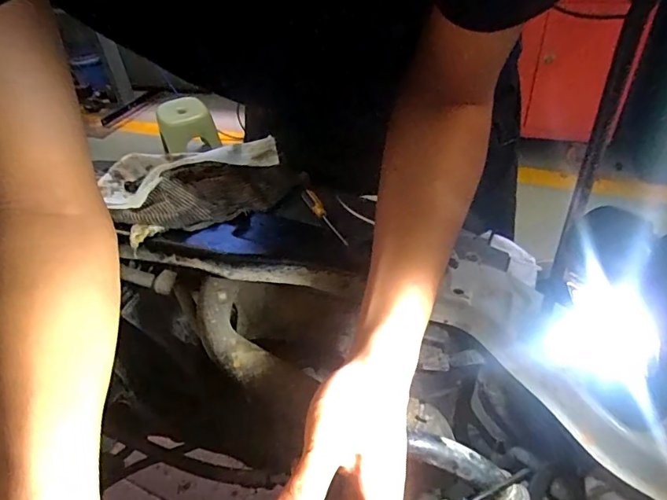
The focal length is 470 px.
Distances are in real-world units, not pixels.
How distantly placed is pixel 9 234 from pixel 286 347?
30.4 cm

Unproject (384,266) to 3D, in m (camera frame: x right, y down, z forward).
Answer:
(0.039, 0.013, 0.359)

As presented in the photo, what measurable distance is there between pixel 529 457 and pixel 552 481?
27mm

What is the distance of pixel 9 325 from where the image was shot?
0.938 ft

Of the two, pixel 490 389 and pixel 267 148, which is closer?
pixel 490 389

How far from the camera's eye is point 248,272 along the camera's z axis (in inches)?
18.06

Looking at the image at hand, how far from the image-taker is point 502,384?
430mm

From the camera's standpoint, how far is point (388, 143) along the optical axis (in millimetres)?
415

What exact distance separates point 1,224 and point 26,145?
55mm

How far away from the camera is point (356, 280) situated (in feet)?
1.497

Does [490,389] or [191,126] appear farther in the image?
[191,126]

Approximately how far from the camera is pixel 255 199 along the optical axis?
56.4 centimetres

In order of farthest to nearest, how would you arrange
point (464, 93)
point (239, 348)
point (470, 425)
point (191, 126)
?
point (191, 126)
point (470, 425)
point (239, 348)
point (464, 93)

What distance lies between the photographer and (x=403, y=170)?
38.8 centimetres

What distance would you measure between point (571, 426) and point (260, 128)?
1.797 feet

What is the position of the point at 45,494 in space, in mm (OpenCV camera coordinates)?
(-148, 126, 241)

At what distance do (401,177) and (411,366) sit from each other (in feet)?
0.499

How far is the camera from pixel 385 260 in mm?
360

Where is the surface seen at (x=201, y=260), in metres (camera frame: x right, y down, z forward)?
(-0.131, 0.011, 0.465)

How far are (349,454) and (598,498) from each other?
0.196 meters

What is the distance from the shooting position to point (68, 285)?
0.310 metres

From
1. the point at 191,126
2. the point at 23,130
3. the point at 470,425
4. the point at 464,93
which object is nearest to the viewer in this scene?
the point at 23,130

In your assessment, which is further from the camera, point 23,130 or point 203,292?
point 203,292
